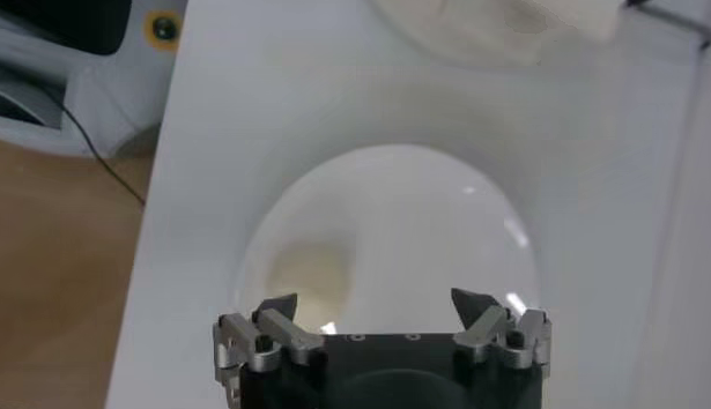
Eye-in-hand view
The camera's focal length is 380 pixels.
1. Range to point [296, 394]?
Maybe 13.1 centimetres.
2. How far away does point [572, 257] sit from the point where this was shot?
Roughly 43.8 centimetres.
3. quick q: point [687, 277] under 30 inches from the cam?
yep
